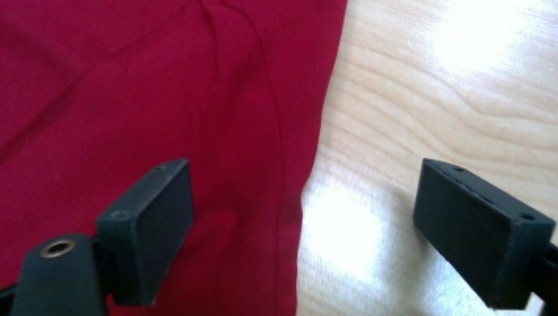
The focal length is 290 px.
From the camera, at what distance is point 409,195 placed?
0.11 meters

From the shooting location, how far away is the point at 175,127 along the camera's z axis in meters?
0.11

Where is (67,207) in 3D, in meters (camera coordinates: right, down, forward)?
(-0.072, 0.017, 0.097)

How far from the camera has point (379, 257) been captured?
9.9cm

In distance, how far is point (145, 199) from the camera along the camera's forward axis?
0.225ft

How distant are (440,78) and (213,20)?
11.6 cm

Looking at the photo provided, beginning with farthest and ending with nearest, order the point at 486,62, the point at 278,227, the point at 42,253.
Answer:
1. the point at 486,62
2. the point at 278,227
3. the point at 42,253

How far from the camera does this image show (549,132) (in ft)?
0.40

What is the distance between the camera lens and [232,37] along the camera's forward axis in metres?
0.14

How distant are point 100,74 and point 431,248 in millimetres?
152

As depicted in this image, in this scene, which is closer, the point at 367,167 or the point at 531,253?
the point at 531,253

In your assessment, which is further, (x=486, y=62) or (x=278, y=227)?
(x=486, y=62)

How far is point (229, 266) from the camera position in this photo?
3.46 inches

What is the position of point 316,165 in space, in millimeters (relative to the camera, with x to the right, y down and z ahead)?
(14, 3, 109)

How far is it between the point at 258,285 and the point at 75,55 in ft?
0.44

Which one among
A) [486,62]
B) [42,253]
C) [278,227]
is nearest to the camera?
[42,253]

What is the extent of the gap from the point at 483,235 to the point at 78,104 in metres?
0.15

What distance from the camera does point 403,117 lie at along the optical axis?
0.410 feet

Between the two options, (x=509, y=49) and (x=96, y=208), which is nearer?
(x=96, y=208)

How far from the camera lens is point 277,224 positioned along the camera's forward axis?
0.09 meters

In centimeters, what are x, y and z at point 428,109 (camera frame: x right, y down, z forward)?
(6.7, -2.1, 12.7)

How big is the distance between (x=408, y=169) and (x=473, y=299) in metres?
0.05

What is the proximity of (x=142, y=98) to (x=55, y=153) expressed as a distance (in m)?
0.04
